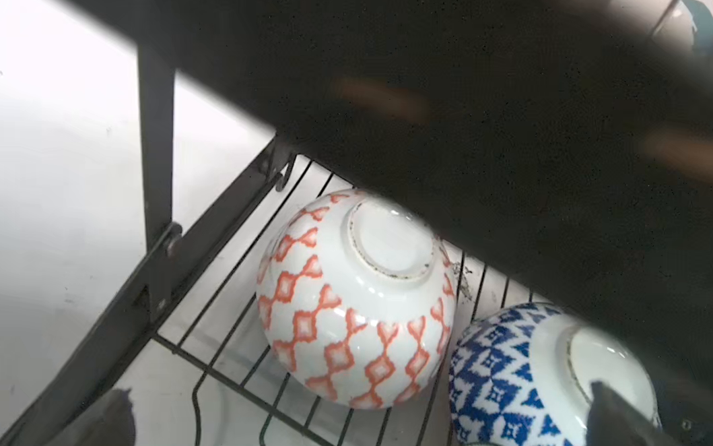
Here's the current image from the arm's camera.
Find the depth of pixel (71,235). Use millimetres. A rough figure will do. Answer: It's about 266 mm away.
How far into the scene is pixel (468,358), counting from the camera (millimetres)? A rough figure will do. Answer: 260 mm.
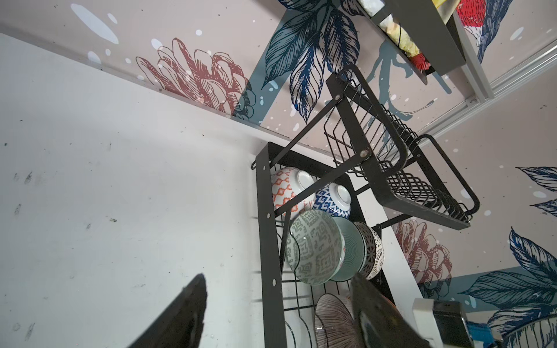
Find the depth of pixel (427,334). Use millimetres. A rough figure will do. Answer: It's about 214 mm away.
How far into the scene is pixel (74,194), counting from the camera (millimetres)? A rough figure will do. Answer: 247 mm.
